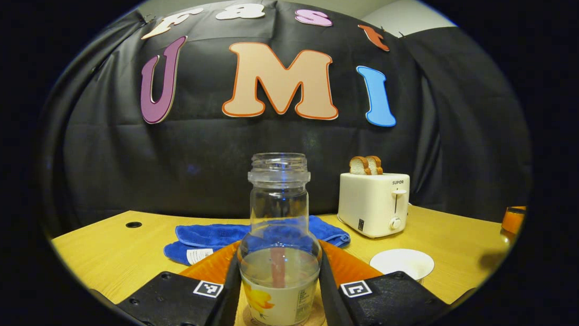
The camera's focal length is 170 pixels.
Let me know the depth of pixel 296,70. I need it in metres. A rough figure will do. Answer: 0.46
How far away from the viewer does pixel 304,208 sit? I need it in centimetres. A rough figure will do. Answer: 10
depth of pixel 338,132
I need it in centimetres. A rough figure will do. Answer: 50
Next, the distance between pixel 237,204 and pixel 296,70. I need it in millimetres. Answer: 500
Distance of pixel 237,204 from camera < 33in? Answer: Yes.
